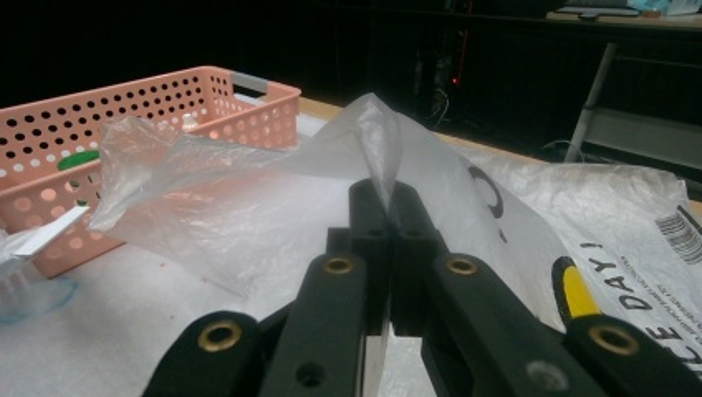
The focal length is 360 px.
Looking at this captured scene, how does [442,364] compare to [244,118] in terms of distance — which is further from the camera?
[244,118]

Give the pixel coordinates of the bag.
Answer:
[249,199]

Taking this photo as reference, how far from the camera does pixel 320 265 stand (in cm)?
7.2

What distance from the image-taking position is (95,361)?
0.722ft

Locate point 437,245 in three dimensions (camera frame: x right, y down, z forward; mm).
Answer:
(19, 10, 79)

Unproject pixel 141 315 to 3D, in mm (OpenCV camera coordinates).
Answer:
(-145, 81, 249)

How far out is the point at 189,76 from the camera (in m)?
0.499

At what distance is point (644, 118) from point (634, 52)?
0.241 meters

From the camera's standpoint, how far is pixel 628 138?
1.364 metres

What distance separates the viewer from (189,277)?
0.279 metres

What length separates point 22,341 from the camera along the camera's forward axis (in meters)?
0.234

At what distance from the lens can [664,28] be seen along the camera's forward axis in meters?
0.771

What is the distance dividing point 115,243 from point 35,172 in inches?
7.61

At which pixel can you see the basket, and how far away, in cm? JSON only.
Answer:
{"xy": [166, 100], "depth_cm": 49.2}

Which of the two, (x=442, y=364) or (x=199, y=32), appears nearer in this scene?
(x=442, y=364)

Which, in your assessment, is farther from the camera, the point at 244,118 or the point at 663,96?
the point at 663,96

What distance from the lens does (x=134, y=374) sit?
211 millimetres

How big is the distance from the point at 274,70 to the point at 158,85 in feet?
3.171

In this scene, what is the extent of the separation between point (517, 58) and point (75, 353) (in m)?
1.807
